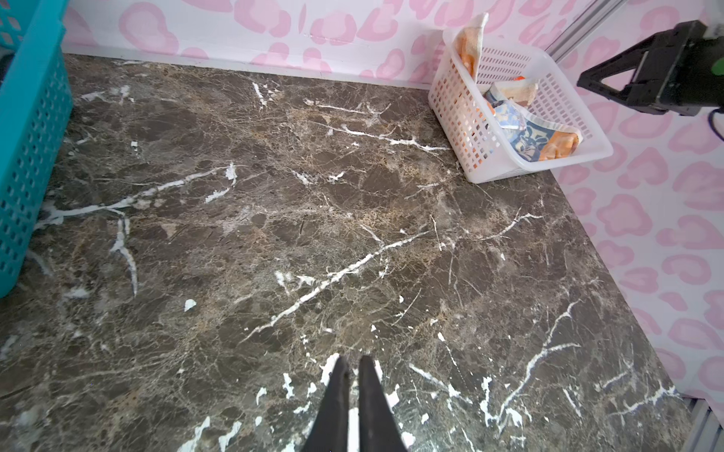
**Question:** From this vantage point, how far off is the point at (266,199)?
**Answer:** 303 millimetres

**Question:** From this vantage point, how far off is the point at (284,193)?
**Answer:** 315 millimetres

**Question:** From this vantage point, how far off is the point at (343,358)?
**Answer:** 269 millimetres

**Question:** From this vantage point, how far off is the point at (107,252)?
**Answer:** 228 millimetres

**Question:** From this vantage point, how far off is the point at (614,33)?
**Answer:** 522 millimetres

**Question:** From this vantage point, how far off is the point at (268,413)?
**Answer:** 228 millimetres

